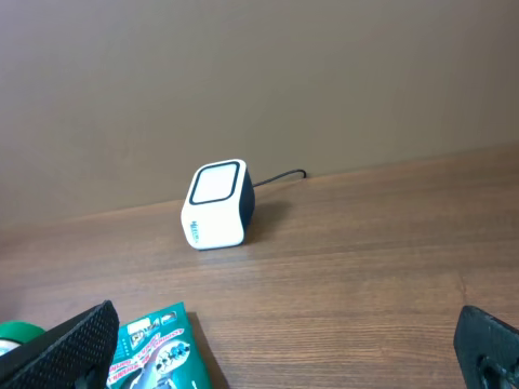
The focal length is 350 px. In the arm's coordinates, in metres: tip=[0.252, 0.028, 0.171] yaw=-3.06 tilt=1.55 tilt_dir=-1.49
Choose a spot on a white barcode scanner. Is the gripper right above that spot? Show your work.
White barcode scanner: at (218, 201)
Going straight down, the gripper lands: below the picture
Error right in the picture ~ -0.130 m
Error up in the picture ~ 0.365 m
Picture right, in the arm's axes = (cos(yaw), sin(yaw)) = (cos(-3.06), sin(-3.06)) = (-0.997, -0.082)
Picture up, in the arm's axes = (-sin(yaw), cos(yaw)) = (0.082, -0.997)
Move = error right * picture right + error up * picture up = -0.130 * (-0.997, -0.082) + 0.365 * (0.082, -0.997) = (0.160, -0.353) m
New position = tip + move = (0.252, 0.028) + (0.160, -0.353) = (0.412, -0.325) m
Distance to move = sqrt(0.160**2 + (-0.353)**2) = 0.388 m
Lined up (within 0.02 m)? 0.388 >= 0.02, so no
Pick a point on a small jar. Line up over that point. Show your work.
Small jar: at (12, 334)
Going straight down, the gripper lands: below the picture
Error right in the picture ~ -0.308 m
Error up in the picture ~ 0.174 m
Picture right, in the arm's axes = (cos(yaw), sin(yaw)) = (cos(-3.06), sin(-3.06)) = (-0.997, -0.082)
Picture up, in the arm's axes = (-sin(yaw), cos(yaw)) = (0.082, -0.997)
Move = error right * picture right + error up * picture up = -0.308 * (-0.997, -0.082) + 0.174 * (0.082, -0.997) = (0.321, -0.148) m
New position = tip + move = (0.252, 0.028) + (0.321, -0.148) = (0.573, -0.120) m
Distance to move = sqrt(0.321**2 + (-0.148)**2) = 0.353 m
Lined up already (within 0.02 m)? 0.353 >= 0.02, so no
